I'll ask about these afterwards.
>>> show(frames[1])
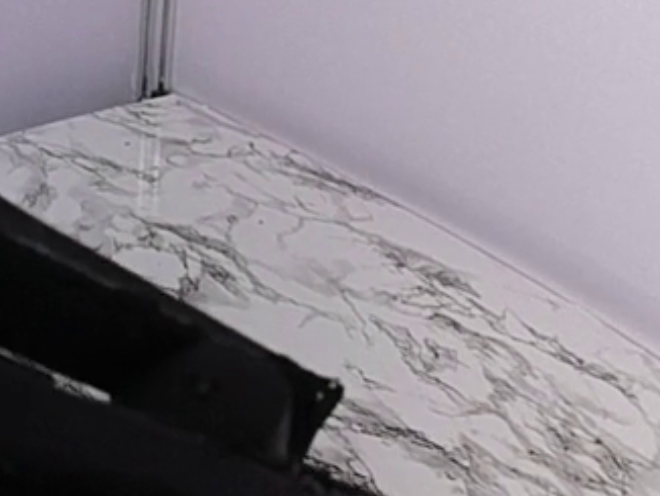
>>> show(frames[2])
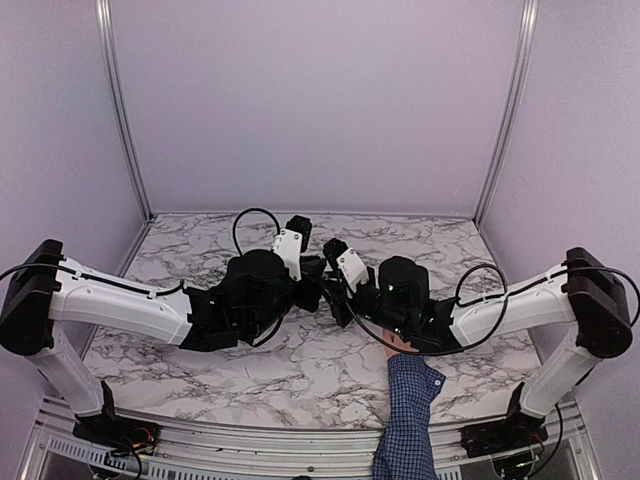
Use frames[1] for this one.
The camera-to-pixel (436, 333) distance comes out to 47.8 cm.
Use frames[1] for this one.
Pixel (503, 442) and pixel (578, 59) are 30.4 cm apart.
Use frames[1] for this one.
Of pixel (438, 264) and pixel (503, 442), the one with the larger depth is pixel (438, 264).
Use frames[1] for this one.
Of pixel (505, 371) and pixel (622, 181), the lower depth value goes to pixel (505, 371).
